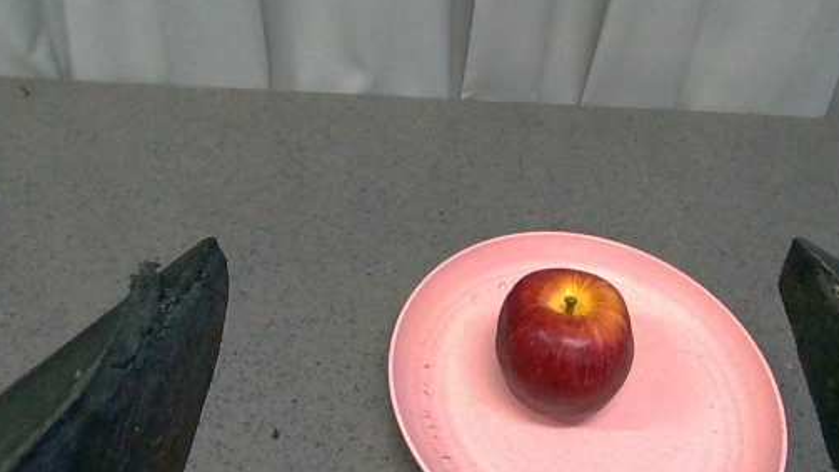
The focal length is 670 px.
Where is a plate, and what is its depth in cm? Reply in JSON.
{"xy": [703, 431], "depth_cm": 38.1}
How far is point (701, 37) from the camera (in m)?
0.664
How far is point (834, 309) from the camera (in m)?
0.086
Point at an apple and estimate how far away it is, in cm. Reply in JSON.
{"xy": [564, 341], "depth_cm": 34.8}
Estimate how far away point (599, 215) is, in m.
0.552
